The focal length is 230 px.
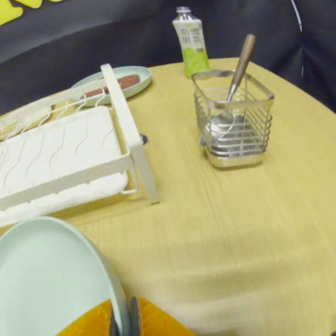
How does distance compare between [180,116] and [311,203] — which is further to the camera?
[180,116]

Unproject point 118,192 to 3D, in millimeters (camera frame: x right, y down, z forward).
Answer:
(-55, 31, 253)

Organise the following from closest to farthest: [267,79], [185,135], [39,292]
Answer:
[39,292]
[185,135]
[267,79]

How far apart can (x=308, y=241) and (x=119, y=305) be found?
19.4 centimetres

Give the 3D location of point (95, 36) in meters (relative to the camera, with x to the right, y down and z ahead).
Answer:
(-0.192, -0.486, 0.589)

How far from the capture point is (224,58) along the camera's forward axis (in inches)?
26.18

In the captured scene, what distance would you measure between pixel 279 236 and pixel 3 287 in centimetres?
28.4

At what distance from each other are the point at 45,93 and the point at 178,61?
0.459 metres

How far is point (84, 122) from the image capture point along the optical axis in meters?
0.415

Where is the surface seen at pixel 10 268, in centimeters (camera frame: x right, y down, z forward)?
(-15.5, 11.0, 17.2)

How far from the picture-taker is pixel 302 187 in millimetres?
247

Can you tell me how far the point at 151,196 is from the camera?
9.60 inches

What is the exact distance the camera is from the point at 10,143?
1.355 ft

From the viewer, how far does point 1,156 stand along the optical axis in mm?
386

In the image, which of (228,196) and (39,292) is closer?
(39,292)

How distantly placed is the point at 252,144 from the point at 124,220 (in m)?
0.180

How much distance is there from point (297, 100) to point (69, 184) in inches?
17.62

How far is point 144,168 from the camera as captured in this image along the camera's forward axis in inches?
8.45

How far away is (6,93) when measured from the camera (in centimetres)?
62.3

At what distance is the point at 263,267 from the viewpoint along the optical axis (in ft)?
0.598

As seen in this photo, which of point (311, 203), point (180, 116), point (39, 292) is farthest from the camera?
point (180, 116)

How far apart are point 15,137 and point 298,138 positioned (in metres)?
0.528

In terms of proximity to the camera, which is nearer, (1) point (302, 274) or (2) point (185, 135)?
(1) point (302, 274)
